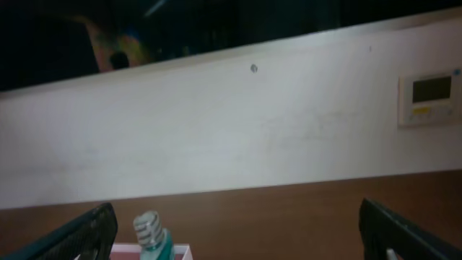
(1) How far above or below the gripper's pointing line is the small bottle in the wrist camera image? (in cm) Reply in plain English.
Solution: Should be 17.6 centimeters down.
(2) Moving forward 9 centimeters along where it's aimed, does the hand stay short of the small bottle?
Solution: Yes.
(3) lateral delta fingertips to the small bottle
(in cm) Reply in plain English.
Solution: I'd say 9.4 centimeters to the left.
